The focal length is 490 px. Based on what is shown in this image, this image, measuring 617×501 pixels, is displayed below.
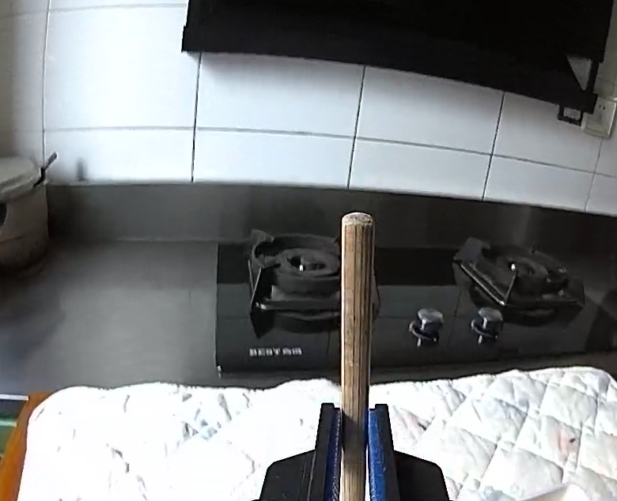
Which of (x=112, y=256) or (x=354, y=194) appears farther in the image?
(x=354, y=194)

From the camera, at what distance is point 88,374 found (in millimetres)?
565

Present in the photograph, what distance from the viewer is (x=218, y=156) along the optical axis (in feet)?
3.229

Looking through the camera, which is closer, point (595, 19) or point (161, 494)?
point (161, 494)

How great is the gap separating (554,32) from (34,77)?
3.574ft

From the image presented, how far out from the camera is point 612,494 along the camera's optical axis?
39.4cm

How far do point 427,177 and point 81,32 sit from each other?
0.809 metres

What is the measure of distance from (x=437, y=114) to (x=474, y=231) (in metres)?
0.293

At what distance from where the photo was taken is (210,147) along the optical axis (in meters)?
0.974

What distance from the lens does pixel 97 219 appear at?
951 millimetres

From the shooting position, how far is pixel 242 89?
938 mm

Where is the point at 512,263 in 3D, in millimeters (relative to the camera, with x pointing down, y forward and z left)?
(21, 900, -400)

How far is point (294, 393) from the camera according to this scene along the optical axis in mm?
534

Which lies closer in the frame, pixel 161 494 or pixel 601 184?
pixel 161 494

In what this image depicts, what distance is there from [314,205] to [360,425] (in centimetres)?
92.2

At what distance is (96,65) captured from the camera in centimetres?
86.6

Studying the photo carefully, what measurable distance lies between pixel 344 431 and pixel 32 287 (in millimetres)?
801

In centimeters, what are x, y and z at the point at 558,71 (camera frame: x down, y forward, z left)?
(-41.4, 93.6, -54.2)

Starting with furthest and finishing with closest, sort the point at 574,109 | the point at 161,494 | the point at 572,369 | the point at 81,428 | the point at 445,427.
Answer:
the point at 574,109
the point at 572,369
the point at 445,427
the point at 81,428
the point at 161,494

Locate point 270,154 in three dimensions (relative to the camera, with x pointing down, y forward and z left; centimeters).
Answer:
(-20.0, 99.9, 8.1)

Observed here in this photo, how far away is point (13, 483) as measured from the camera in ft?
1.211

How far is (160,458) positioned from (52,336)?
31.7 centimetres

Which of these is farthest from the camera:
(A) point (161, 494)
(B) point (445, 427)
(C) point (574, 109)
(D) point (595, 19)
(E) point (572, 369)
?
(C) point (574, 109)
